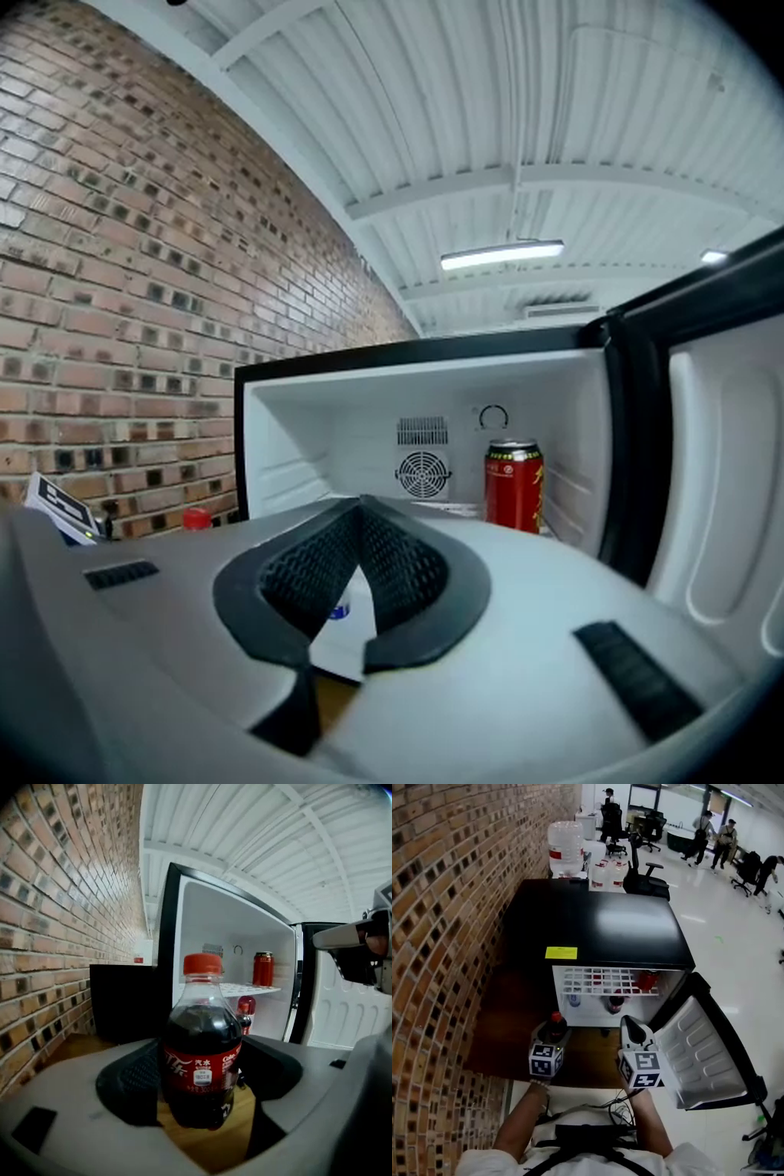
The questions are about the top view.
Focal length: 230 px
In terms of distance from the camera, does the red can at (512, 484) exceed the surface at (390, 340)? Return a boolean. false
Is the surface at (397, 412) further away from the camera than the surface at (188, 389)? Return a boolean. false
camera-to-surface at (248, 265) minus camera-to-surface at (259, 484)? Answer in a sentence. The surface at (248, 265) sits 416 mm further back.
